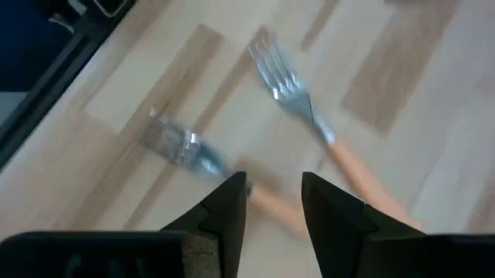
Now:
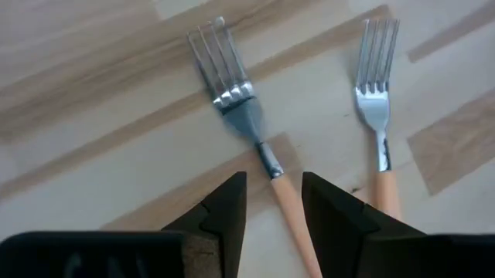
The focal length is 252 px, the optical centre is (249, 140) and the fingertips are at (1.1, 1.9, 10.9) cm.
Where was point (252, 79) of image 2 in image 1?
[198, 132]
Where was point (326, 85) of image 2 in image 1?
[252, 104]
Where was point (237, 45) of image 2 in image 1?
[176, 118]
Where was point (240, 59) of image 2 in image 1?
[183, 125]
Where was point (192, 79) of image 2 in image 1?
[157, 160]
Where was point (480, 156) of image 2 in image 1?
[406, 83]
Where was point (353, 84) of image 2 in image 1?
[271, 91]
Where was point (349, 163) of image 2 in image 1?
[304, 149]
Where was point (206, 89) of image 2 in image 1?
[170, 161]
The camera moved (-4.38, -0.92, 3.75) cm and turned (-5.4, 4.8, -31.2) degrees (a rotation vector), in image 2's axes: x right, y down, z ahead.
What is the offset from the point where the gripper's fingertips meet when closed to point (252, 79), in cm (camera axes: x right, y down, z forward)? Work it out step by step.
Match in image 1: (198, 132)
Lens distortion: small
Without the rotation = (198, 132) rotated by (5.4, -4.8, 31.2) degrees = (194, 77)
Disparity in x = 194 - 252 = -58 px
Pixels from centre = 194 - 249 = -55 px
Depth = (focal length × move right - pixels from centre × move ahead) / disparity = (252 × (-4.38) - (-55) × 3.75) / (-58) = (-1103.76 - (-206.25)) / (-58) = -897.51 / (-58) = 15.5 cm
Right of the camera = (x - centre x) × depth / focal length = (252 - 249) × 15.5 / 252 = 0.2 cm
Down from the camera = (y - centre y) × depth / focal length = (79 - 140) × 15.5 / 252 = -3.8 cm
Offset = (right, down, depth) - fingertips = (0.2, -3.8, 15.5) - (1.1, 1.9, 10.9) = (-0.9, -5.7, 4.6) cm
If I closed now, would that point be between the fingertips? no
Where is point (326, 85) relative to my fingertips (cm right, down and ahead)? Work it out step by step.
Match in image 1: (252, 104)
Lens distortion: small
Without the rotation = (252, 104) rotated by (5.4, -4.8, 31.2) degrees = (257, 82)
Disparity in x = 257 - 326 = -69 px
Pixels from centre = 257 - 249 = 8 px
Depth = (focal length × move right - pixels from centre × move ahead) / disparity = (252 × (-4.38) - 8 × 3.75) / (-69) = (-1103.76 - 30) / (-69) = -1133.76 / (-69) = 16.4 cm
Right of the camera = (x - centre x) × depth / focal length = (326 - 249) × 16.4 / 252 = 5.0 cm
Down from the camera = (y - centre y) × depth / focal length = (85 - 140) × 16.4 / 252 = -3.6 cm
Offset = (right, down, depth) - fingertips = (5.0, -3.6, 16.4) - (1.1, 1.9, 10.9) = (3.9, -5.5, 5.5) cm
If I closed now, would that point be between the fingertips? no
